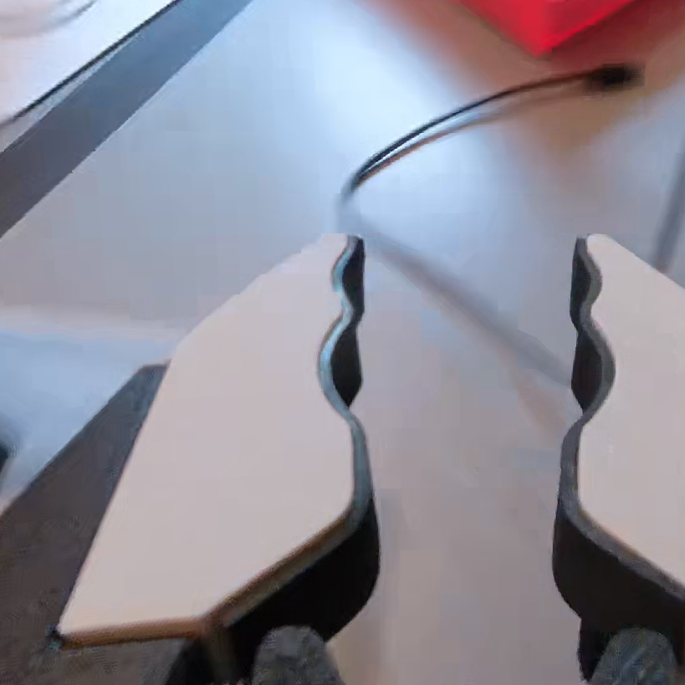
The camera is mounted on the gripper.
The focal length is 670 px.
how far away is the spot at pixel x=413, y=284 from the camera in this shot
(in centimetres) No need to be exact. around 34 centimetres
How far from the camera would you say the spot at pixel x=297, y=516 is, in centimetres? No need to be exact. around 8 centimetres
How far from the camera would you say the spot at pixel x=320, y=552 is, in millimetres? around 72 millimetres
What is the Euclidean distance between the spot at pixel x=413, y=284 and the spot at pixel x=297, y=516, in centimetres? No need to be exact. around 27 centimetres
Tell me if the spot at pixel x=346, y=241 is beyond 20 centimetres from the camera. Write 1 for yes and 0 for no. 0
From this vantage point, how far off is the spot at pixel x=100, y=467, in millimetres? around 85 millimetres
